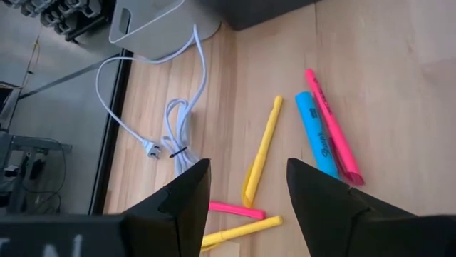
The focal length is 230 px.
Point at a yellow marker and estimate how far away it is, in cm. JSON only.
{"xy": [255, 170], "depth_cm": 26.9}
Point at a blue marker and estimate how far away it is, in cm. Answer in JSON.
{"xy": [304, 100], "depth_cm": 24.9}
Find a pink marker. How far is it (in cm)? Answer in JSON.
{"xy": [344, 154], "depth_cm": 22.0}
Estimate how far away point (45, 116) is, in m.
2.972
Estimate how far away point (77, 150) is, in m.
2.289
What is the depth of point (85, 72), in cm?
267.7
